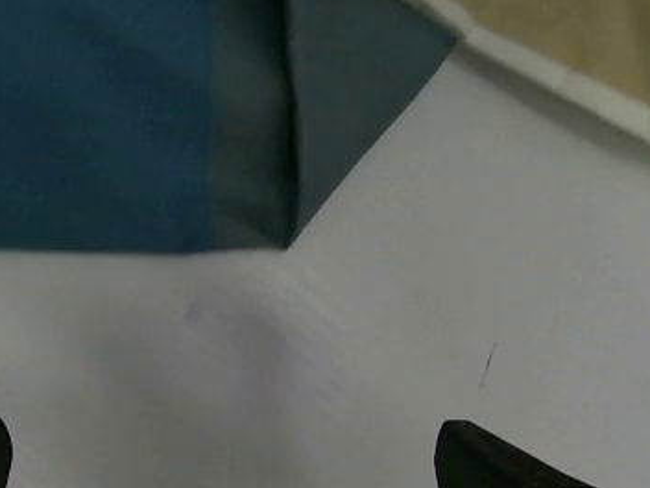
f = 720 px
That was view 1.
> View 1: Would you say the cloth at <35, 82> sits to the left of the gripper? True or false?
True.
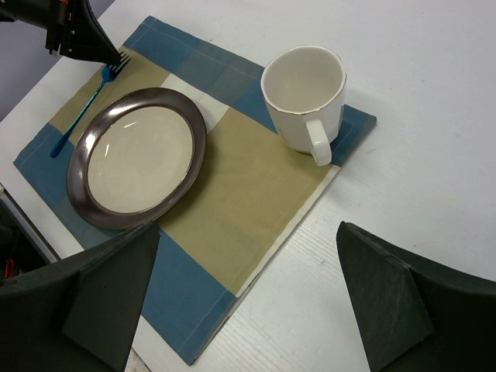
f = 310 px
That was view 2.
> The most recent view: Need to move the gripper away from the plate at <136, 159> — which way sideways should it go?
Right.
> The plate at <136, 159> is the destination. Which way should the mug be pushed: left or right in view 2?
Left.
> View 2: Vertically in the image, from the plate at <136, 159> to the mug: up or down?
Up.
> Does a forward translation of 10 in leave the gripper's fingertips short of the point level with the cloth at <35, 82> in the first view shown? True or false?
False.
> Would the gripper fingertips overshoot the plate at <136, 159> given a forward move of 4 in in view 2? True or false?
False.
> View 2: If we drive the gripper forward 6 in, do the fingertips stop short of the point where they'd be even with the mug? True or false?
True.
